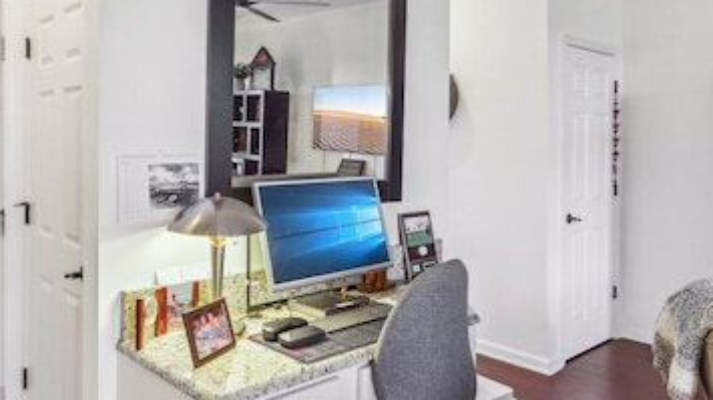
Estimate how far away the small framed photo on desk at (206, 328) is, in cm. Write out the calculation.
Endpoints: (200, 305), (214, 359)
Real span: about 15.4 cm
Span in the image = sqrt((214 - 200)^2 + (359 - 305)^2) = 56 px
Focal length: about 610 px
Depth = focal length * real span / span in the image = 610 * 15.4 / 56 = 167.8 cm
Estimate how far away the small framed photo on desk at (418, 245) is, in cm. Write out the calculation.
Endpoints: (401, 213), (410, 280)
Real span: about 27.8 cm
Span in the image = sqrt((410 - 401)^2 + (280 - 213)^2) = 68 px
Depth = focal length * real span / span in the image = 610 * 27.8 / 68 = 249.4 cm
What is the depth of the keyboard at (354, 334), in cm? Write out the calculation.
Endpoints: (324, 341), (383, 326)
Real span: about 18.8 cm
Span in the image = sqrt((383 - 324)^2 + (341 - 326)^2) = 61 px
Depth = focal length * real span / span in the image = 610 * 18.8 / 61 = 188.0 cm
